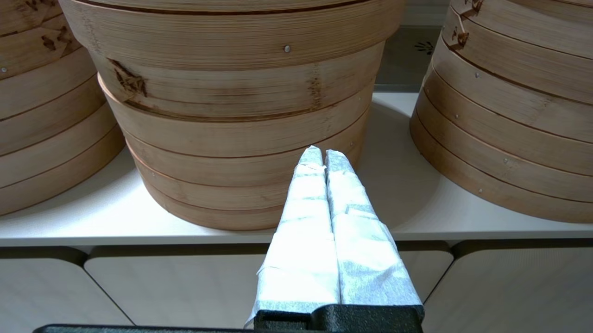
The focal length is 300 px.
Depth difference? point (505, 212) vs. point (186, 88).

126 millimeters

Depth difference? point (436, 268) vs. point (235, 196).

69 millimeters

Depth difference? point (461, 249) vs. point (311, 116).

93 millimeters

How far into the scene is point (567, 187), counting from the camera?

283 millimeters

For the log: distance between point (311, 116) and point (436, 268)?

222 millimeters

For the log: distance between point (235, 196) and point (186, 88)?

97 millimeters

